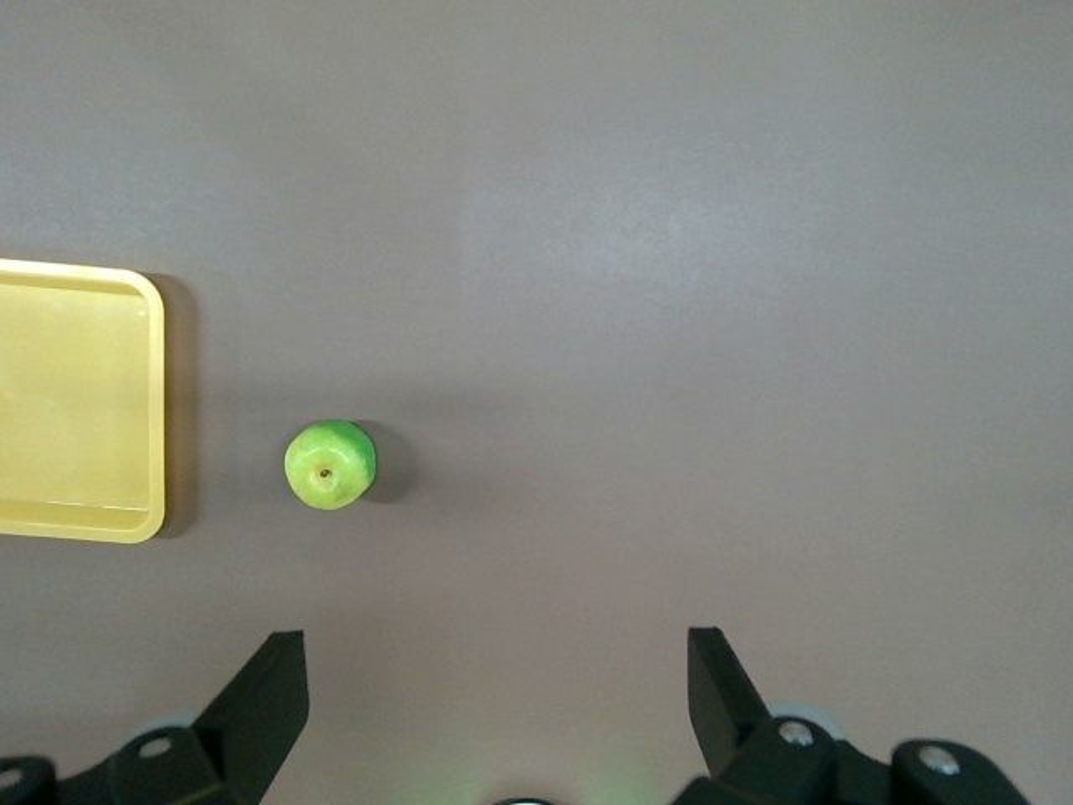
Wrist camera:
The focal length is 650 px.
The distance from the camera to the tray near (x=148, y=405) is 60.6 cm.
The estimated width of the apple near (x=331, y=465) is 8.1 cm.
The camera depth at the apple near (x=331, y=465) is 57.6 cm.
